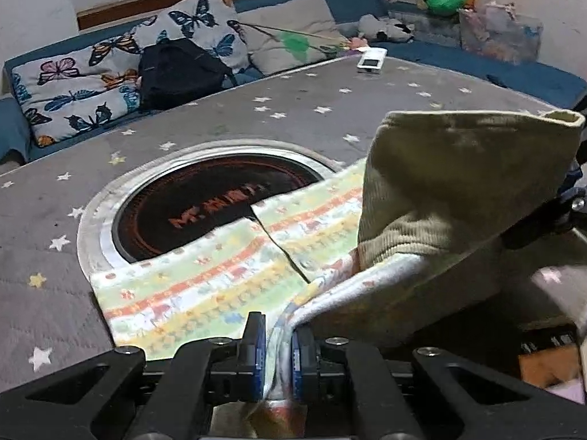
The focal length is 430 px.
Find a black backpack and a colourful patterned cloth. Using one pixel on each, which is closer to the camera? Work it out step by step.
Black backpack: pixel (178, 73), depth ≈ 170.2 cm
Colourful patterned cloth: pixel (194, 292), depth ≈ 33.5 cm
Comparison: 33.5 < 170.2
Closer to the camera: colourful patterned cloth
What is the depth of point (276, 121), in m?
0.626
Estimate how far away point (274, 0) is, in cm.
215.5
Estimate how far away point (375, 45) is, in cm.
221.6
